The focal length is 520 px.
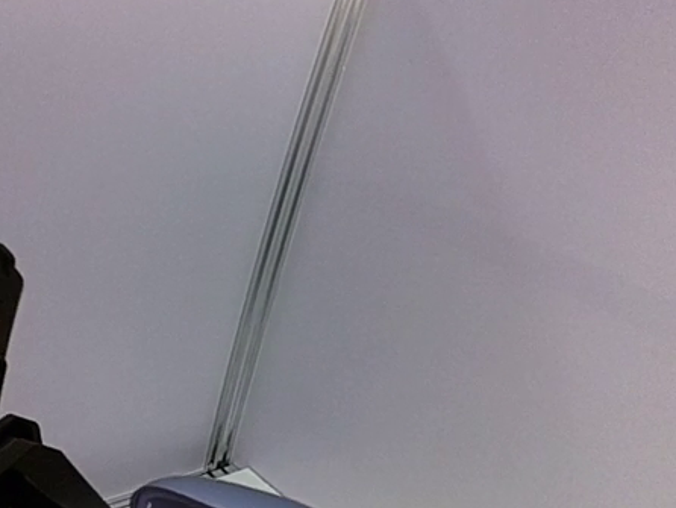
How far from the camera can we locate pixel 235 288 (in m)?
0.775

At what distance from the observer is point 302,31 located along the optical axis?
69.4 cm

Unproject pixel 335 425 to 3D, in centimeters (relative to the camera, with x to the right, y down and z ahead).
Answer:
(-0.3, 25.0, 72.8)

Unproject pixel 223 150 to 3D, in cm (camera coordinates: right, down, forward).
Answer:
(-15.1, -13.8, 66.6)

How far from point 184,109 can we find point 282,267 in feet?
0.977

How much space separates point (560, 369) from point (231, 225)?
0.476 metres

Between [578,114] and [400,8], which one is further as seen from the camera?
[400,8]

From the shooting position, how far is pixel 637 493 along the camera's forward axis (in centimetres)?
47.5

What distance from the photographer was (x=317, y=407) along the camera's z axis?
0.748 meters

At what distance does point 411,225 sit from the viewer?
66.8cm

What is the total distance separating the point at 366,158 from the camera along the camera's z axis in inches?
28.10

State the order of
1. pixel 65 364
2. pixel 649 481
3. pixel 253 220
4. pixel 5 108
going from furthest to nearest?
pixel 253 220
pixel 65 364
pixel 649 481
pixel 5 108

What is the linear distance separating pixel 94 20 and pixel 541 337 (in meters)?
0.602

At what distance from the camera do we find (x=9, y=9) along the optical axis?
39.1 cm

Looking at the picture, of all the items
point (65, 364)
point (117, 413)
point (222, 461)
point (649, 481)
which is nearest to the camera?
point (649, 481)

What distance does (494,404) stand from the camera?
0.589m

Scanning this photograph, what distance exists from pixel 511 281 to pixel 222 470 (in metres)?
0.591

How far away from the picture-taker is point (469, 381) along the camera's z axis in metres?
0.611

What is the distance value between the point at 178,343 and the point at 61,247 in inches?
9.80

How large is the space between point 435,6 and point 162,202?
1.467ft

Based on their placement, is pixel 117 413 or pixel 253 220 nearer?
pixel 117 413

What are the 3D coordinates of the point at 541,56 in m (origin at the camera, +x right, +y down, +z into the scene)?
(0.245, -0.241, 0.564)
